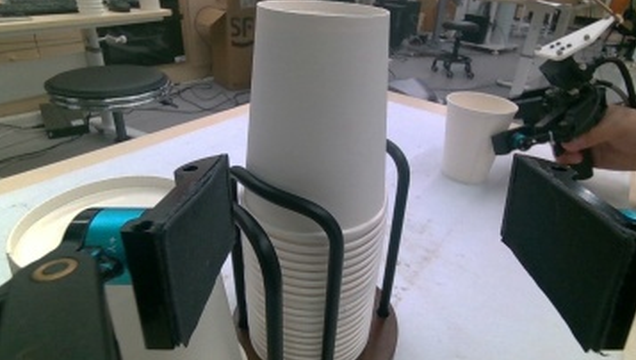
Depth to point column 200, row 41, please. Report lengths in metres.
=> That's 2.868 m.
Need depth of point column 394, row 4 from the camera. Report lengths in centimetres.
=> 423.1 cm or so.
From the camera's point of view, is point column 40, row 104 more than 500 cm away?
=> no
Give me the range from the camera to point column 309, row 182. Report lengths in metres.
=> Point column 309, row 182 sits about 0.159 m away.
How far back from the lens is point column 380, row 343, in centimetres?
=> The depth is 24.1 cm.
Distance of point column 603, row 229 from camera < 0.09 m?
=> yes
